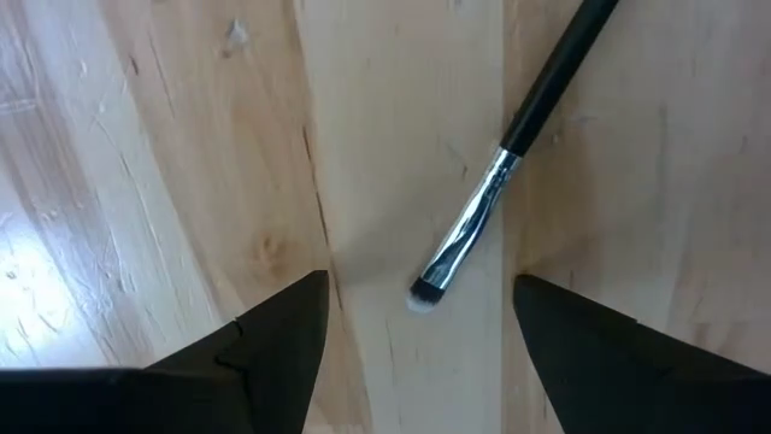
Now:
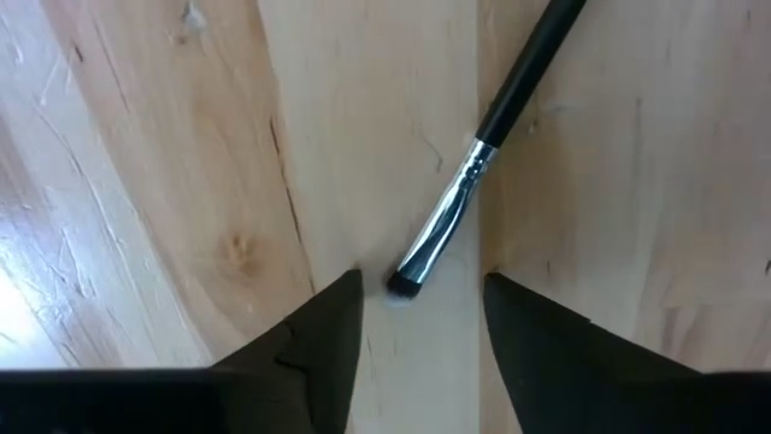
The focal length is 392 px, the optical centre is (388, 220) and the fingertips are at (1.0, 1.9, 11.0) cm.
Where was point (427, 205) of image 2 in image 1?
[451, 212]
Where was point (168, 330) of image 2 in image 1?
[199, 328]
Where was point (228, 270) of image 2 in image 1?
[258, 271]
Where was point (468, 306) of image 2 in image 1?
[491, 312]
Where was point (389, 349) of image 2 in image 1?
[411, 351]
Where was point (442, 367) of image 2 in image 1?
[464, 372]
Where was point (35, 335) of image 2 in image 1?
[78, 328]
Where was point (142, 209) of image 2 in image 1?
[182, 210]
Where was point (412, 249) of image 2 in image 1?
[435, 256]
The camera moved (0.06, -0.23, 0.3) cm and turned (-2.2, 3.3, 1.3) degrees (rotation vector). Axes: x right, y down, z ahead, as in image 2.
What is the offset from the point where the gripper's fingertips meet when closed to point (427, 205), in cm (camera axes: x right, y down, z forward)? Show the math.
Match in image 1: (451, 212)
Lens distortion: small
With the camera's turn undone = (451, 212) rotated by (2.2, -3.3, -1.3) degrees = (428, 196)
Disparity in y = 196 - 205 = -9 px, too small to triangulate
Estimated depth ≈ 9.4 cm
Right of the camera = (x - centre x) × depth / focal length = (427 - 388) × 9.4 / 392 = 0.9 cm
Down from the camera = (y - centre y) × depth / focal length = (205 - 220) × 9.4 / 392 = -0.4 cm
Offset = (right, down, depth) - fingertips = (0.9, -0.4, 9.4) - (1.0, 1.9, 11.0) = (-0.1, -2.3, -1.6) cm
Would the fingertips close on that exact spot? no
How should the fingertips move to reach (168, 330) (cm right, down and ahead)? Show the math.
Match in image 1: (199, 328)
Lens distortion: small
With the camera's turn undone = (199, 328) rotated by (2.2, -3.3, -1.3) degrees = (175, 320)
Disparity in y = 320 - 330 = -10 px
Pixels from centre = 320 - 220 = 100 px
Depth = (focal length × move down - pixels from centre × move ahead) / disparity = (392 × (-0.23) - 100 × 0.3) / (-10) = (-90.16 - 30) / (-10) = -120.16 / (-10) = 12.0 cm
Right of the camera = (x - centre x) × depth / focal length = (168 - 388) × 12.0 / 392 = -6.7 cm
Down from the camera = (y - centre y) × depth / focal length = (330 - 220) × 12.0 / 392 = 3.4 cm
Offset = (right, down, depth) - fingertips = (-6.7, 3.4, 12.0) - (1.0, 1.9, 11.0) = (-7.7, 1.5, 1.0) cm
Would the fingertips close on that exact spot? no
